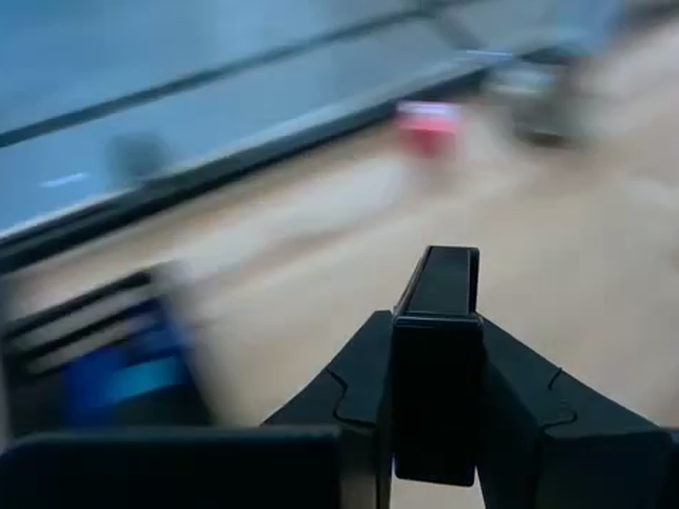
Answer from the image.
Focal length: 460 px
<question>Check: the spot at (109,402) nearer than 0.6 metres to camera?
[A] Yes
[B] No</question>
<answer>A</answer>
<question>Report the point-to-point distance between the spot at (641,45) and the spot at (109,402).
[A] 0.641 metres
[B] 1.232 metres
[C] 4.560 metres
[D] 2.371 metres</question>
<answer>A</answer>
<question>Range to the spot at (477,92)?
[A] 0.108 metres
[B] 0.224 metres
[C] 0.052 metres
[D] 0.466 metres</question>
<answer>D</answer>
<question>From where this photo was taken, how far away is the spot at (180,26)?
[A] 0.890 metres
[B] 0.463 metres
[C] 1.711 metres
[D] 0.241 metres</question>
<answer>C</answer>
